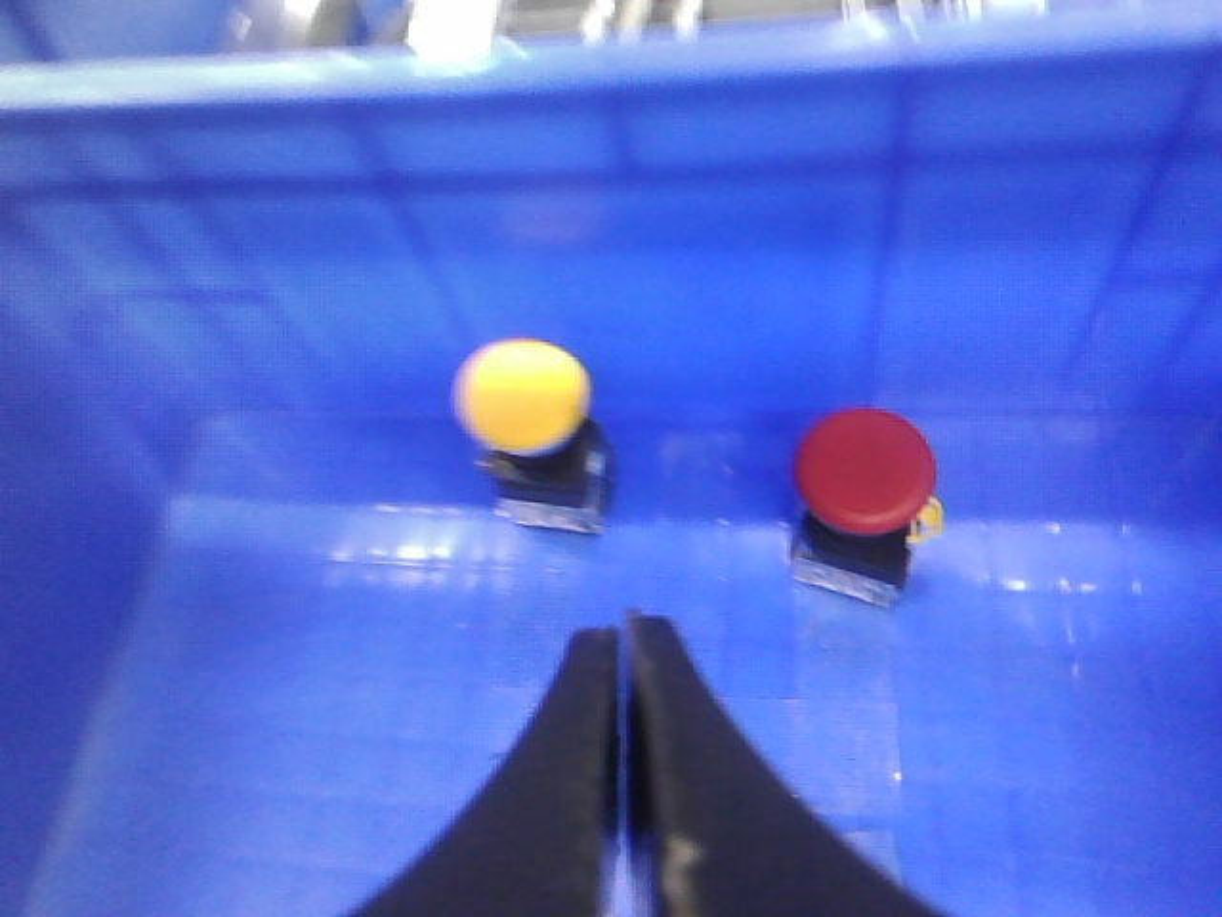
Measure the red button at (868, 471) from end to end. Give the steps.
Physical span: about 3.8 cm
Edges: (795, 471), (934, 471)
Span in the image = 934 - 795 = 139 px
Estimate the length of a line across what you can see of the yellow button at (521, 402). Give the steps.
Physical span: about 3.7 cm
Edges: (521, 339), (521, 453)
Span in the image = 453 - 339 = 114 px
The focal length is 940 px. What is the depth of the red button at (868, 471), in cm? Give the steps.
Distance = focal length * physical span / span in the image = 940 * 3.8 / 139 = 25.7 cm
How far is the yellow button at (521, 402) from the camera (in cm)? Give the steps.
Distance = focal length * physical span / span in the image = 940 * 3.7 / 114 = 30.5 cm
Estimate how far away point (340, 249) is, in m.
0.296
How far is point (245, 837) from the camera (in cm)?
31.3
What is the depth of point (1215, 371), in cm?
30.5
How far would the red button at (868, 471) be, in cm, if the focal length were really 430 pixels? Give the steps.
Distance = focal length * physical span / span in the image = 430 * 3.8 / 139 = 11.8 cm
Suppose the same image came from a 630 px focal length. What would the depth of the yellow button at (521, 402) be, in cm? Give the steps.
Distance = focal length * physical span / span in the image = 630 * 3.7 / 114 = 20.4 cm
